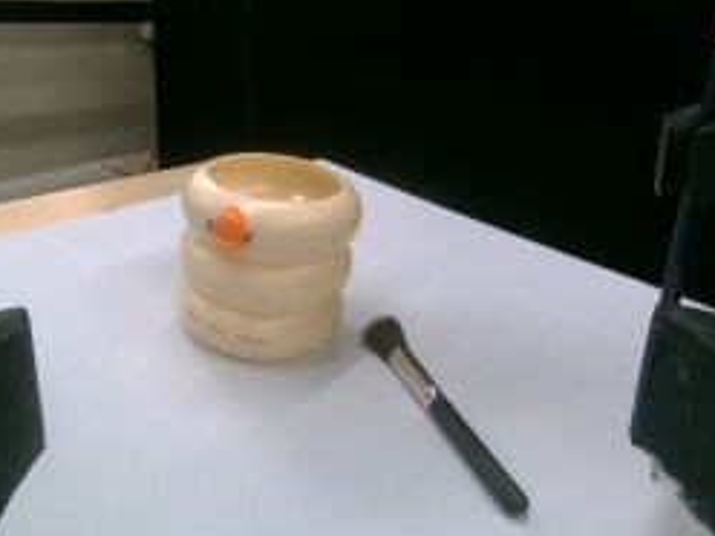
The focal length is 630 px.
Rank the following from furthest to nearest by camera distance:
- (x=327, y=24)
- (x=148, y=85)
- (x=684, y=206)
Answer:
(x=148, y=85) → (x=327, y=24) → (x=684, y=206)

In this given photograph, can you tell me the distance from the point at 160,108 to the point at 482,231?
1125 millimetres

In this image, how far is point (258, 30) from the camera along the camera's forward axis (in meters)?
1.538

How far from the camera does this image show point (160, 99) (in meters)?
1.475

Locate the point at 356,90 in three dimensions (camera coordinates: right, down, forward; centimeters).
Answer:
(-0.8, -37.6, 135.3)

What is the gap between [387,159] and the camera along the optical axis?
4.400 feet

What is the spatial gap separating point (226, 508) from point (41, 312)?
187mm

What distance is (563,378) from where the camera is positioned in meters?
0.402

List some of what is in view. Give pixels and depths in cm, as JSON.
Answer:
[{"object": "orange knob", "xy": [232, 229], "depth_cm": 31.3}]

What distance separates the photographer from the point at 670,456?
3.54 inches

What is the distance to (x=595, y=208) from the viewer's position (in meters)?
1.044

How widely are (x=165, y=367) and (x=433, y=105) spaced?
97.8cm

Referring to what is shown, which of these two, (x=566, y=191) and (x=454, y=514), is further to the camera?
(x=566, y=191)

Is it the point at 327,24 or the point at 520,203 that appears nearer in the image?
the point at 520,203

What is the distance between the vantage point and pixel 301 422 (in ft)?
1.057

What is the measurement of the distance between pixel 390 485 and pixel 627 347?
233 mm

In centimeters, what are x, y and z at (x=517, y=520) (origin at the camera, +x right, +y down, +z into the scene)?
(7.2, 11.5, 29.3)

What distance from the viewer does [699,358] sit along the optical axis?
8.5 centimetres
